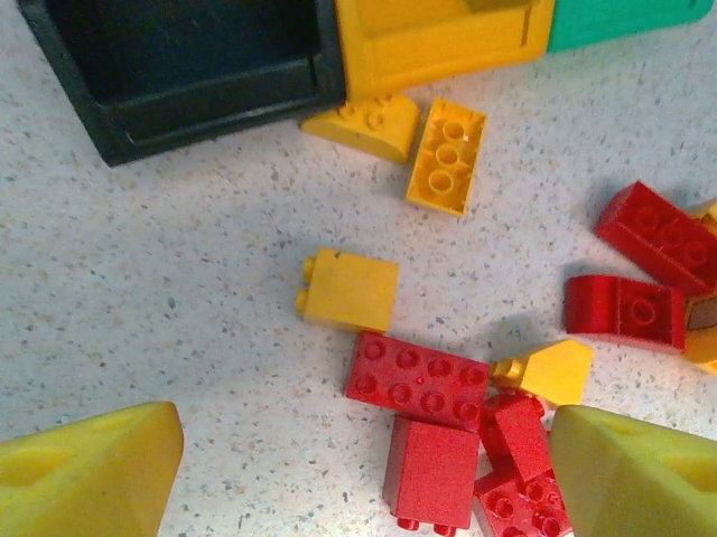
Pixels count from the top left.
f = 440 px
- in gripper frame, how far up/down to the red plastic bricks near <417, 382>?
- 2.6 in down
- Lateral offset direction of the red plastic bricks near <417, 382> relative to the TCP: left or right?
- Right
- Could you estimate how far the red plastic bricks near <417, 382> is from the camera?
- 7.9 in
